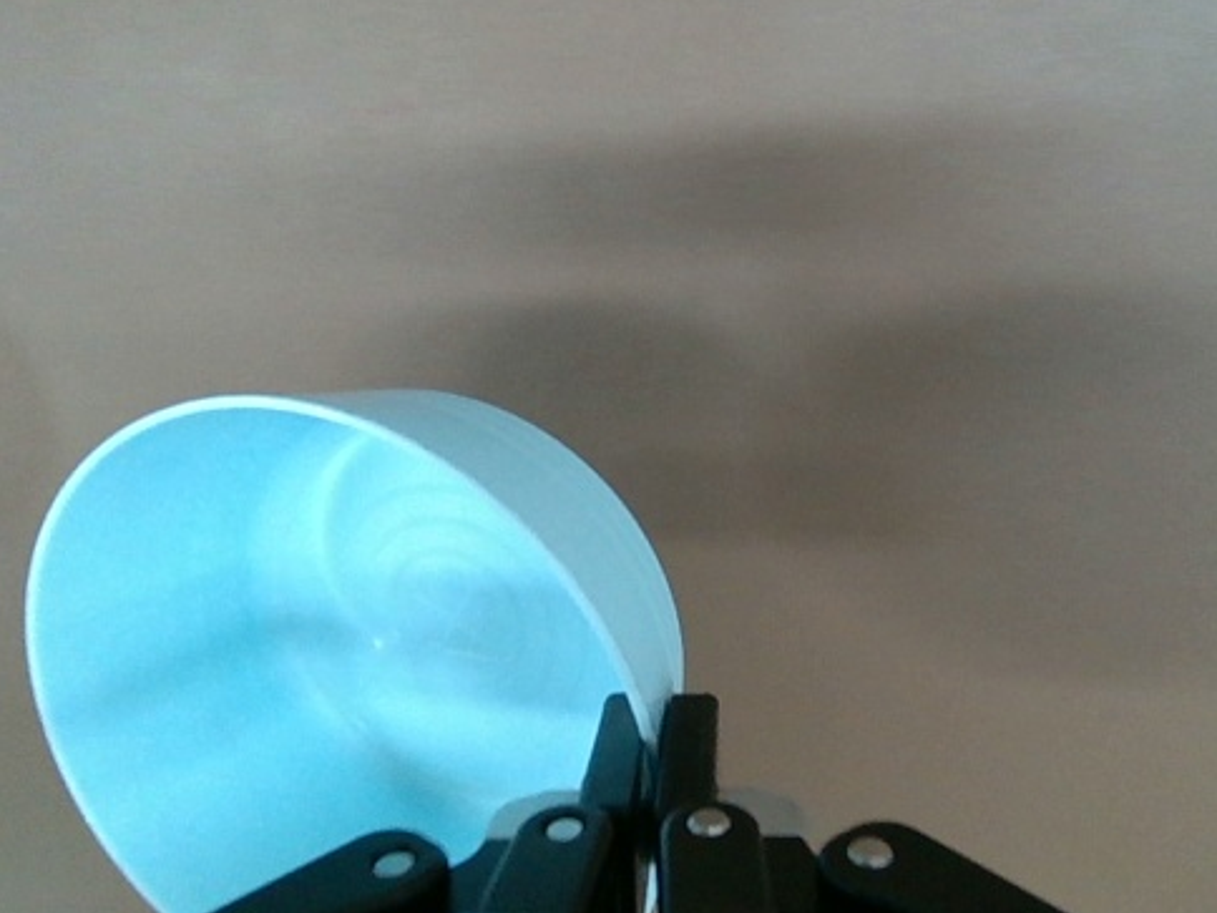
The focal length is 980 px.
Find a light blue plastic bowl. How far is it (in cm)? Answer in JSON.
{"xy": [325, 622], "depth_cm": 19.1}
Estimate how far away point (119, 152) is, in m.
0.337
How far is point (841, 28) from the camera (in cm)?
26.1
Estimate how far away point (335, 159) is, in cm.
31.5
